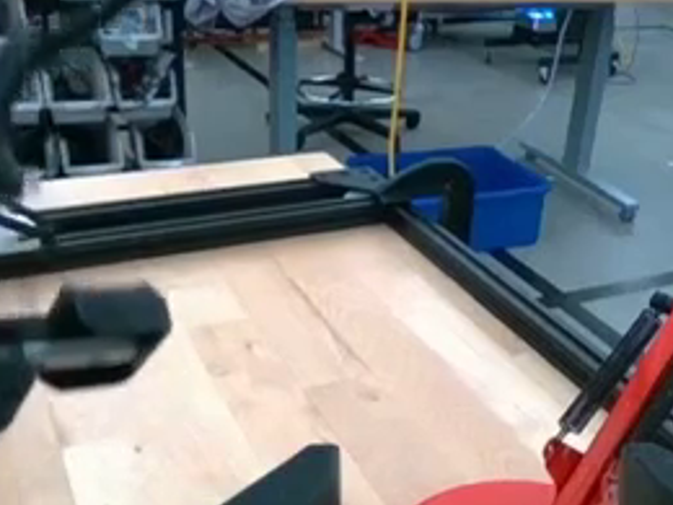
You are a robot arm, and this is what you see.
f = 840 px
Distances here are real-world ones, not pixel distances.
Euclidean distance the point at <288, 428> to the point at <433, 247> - 9.6 inches
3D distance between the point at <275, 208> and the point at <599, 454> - 17.3 inches
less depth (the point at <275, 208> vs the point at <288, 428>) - The point at <288, 428>
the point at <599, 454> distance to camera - 12.0 inches
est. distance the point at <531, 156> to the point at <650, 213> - 20.8 inches
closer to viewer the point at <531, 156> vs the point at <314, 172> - The point at <314, 172>
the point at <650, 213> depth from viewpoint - 115.1 inches
